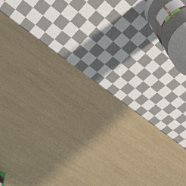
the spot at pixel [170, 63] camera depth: 44.0 cm
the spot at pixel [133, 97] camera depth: 46.3 cm
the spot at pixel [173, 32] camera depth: 31.2 cm
